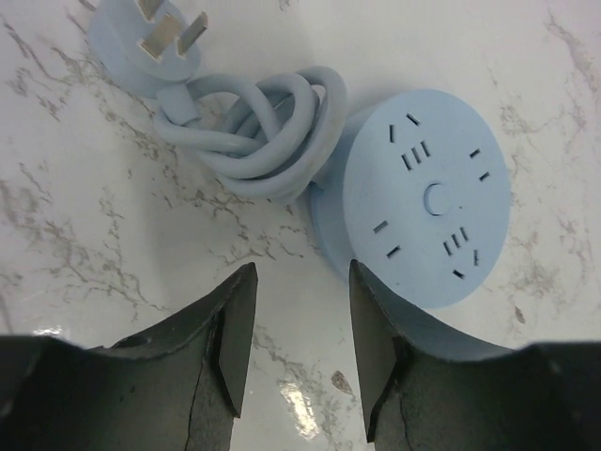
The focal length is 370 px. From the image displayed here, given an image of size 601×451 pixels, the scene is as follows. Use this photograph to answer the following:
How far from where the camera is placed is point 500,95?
8.83 inches

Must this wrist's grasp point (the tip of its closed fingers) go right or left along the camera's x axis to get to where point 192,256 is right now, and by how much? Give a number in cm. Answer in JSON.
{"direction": "left", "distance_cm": 4.7}

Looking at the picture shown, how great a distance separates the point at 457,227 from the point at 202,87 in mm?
129

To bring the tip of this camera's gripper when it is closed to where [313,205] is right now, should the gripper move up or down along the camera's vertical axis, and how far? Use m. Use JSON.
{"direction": "up", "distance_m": 0.029}

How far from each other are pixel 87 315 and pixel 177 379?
0.10 meters

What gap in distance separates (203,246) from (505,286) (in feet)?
0.60

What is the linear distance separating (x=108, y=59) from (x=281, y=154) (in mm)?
75

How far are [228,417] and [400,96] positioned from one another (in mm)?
138

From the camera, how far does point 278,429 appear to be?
17.1 centimetres

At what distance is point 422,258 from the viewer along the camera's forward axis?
6.45 inches

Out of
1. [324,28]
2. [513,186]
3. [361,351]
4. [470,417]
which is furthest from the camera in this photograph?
[513,186]

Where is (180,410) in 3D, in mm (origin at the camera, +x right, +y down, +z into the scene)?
(-22, 32, 64)

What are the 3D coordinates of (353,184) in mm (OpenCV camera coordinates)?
(19, -17, 149)

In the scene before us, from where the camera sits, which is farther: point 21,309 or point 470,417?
point 21,309

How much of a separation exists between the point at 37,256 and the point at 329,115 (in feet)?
0.39

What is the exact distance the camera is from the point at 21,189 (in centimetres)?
13.3

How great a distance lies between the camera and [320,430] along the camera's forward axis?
17.9 centimetres

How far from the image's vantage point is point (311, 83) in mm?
140

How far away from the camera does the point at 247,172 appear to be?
0.412 feet

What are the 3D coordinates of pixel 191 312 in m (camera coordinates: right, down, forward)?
(-0.030, 0.022, 0.095)

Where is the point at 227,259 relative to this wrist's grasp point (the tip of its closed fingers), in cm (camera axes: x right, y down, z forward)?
(-3.3, -0.4, 1.2)

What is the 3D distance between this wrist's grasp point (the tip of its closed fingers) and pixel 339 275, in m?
0.04

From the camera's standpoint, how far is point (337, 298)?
18.2 cm

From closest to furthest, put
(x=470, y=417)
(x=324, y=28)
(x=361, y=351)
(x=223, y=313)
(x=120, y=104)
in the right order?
1. (x=470, y=417)
2. (x=223, y=313)
3. (x=361, y=351)
4. (x=120, y=104)
5. (x=324, y=28)

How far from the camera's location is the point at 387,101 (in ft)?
0.51

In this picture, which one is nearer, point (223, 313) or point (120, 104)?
point (223, 313)

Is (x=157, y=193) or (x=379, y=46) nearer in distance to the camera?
(x=157, y=193)
